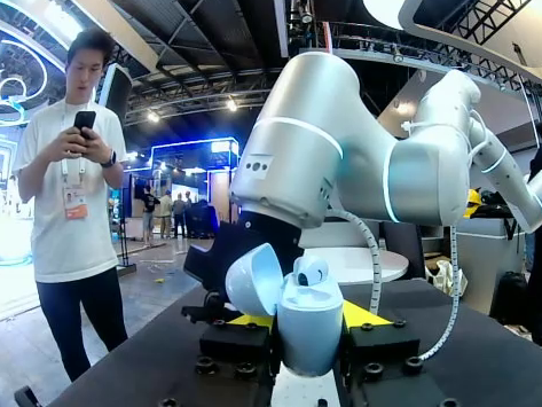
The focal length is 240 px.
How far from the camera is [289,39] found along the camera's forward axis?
284.2 cm

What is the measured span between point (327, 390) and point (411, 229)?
0.924 metres

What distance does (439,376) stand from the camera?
190 mm

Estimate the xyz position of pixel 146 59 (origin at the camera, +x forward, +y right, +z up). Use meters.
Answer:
(3.274, -2.300, 2.496)

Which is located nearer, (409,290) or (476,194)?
(409,290)

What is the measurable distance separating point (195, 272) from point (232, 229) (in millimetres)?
58

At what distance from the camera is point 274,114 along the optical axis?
0.212m

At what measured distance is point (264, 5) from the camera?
3047mm

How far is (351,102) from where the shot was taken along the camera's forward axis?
21.3 cm

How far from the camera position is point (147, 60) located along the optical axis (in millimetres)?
3326

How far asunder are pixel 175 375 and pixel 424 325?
426 mm

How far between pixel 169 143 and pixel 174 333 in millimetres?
7552

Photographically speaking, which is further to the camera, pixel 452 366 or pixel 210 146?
pixel 210 146

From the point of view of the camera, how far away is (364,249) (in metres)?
1.267

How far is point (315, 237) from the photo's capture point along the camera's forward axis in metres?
1.403

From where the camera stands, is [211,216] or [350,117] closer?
[350,117]

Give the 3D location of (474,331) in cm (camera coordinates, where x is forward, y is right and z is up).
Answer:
(25.7, 33.9, -22.4)

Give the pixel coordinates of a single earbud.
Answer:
[314,269]
